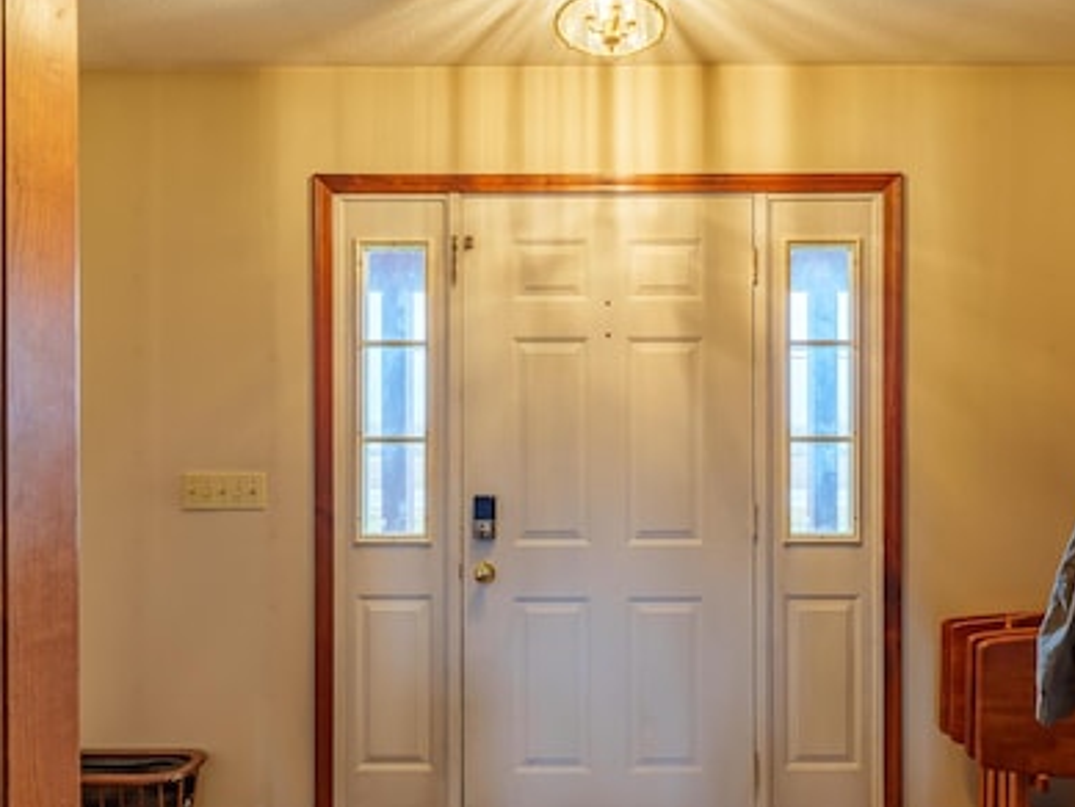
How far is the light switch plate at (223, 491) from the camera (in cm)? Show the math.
Opposite edges: (179, 491), (267, 491)
True size ≈ 27.7 cm
Size in the image = 267 - 179 = 88 px
Focal length ≈ 850 px
Depth = focal length · true size / size in the image = 850 · 27.7 / 88 = 267.6 cm
